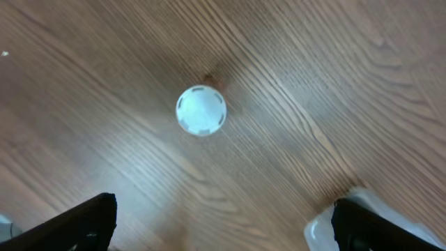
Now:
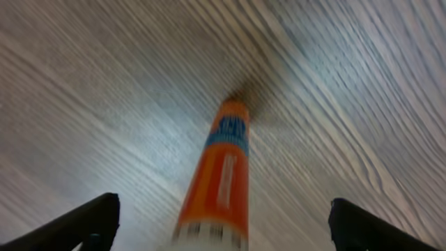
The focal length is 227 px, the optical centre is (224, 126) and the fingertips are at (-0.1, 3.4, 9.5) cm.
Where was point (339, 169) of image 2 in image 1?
[284, 123]
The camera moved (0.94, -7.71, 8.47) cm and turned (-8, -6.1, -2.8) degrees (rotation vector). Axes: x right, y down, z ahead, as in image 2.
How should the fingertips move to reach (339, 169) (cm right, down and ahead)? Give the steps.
Same point in image 1: (284, 123)
Lens distortion: small
Corrected for the turn = (284, 123) rotated by (8, 6.1, 2.8) degrees = (312, 94)
Shift in y = 94 - 169 = -75 px
Pixels from centre = 94 - 126 = -32 px
Depth = (focal length * move down - pixels from centre * move ahead) / shift = (227 * (-7.71) - (-32) * 8.47) / (-75) = (-1750.17 - (-271.04)) / (-75) = -1479.13 / (-75) = 19.7 cm
Right of the camera = (x - centre x) * depth / focal length = (339 - 224) * 19.7 / 227 = 10.0 cm
Down from the camera = (y - centre y) * depth / focal length = (169 - 126) * 19.7 / 227 = 3.7 cm
Offset = (right, down, depth) - fingertips = (10.0, 3.7, 19.7) - (-0.1, 3.4, 9.5) = (10.1, 0.3, 10.2) cm
Between the fingers? no
